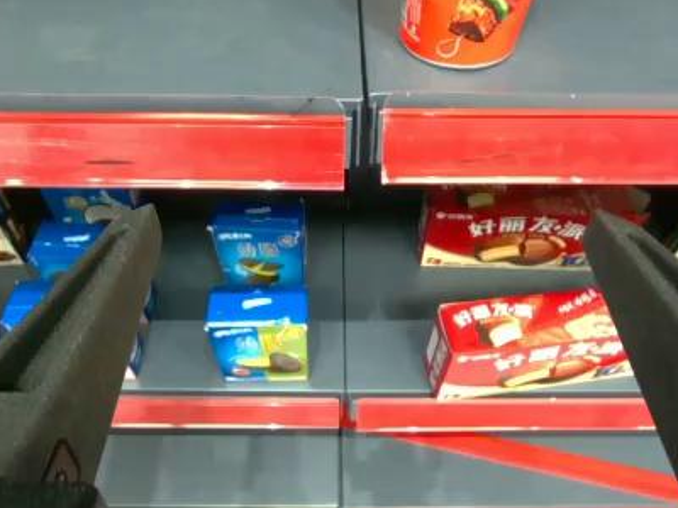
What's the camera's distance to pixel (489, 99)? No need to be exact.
Pixel (489, 99) sits about 30 centimetres away.

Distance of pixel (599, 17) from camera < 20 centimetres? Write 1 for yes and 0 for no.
0

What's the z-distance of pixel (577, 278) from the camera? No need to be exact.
Roughly 69 centimetres from the viewpoint.

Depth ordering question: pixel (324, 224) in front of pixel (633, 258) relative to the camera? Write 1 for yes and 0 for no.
0

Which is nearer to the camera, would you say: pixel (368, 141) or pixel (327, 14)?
I'd say pixel (368, 141).

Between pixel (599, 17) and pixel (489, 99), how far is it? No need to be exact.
About 11 centimetres apart.

